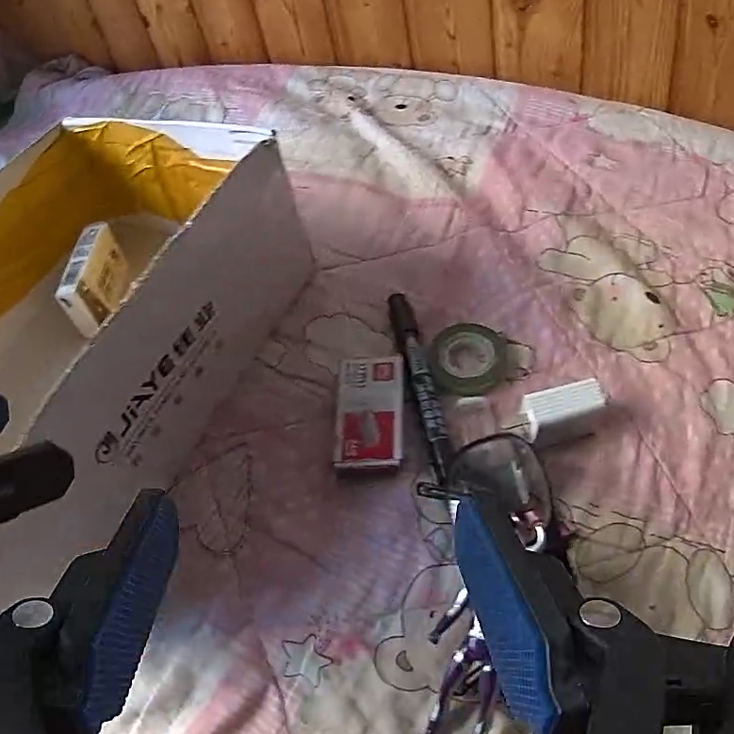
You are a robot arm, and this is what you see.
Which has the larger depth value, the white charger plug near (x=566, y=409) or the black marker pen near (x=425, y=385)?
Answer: the black marker pen
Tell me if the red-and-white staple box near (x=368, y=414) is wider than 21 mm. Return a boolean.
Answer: true
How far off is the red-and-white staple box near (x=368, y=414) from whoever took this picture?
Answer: 320 mm
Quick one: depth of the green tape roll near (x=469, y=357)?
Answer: 341 mm
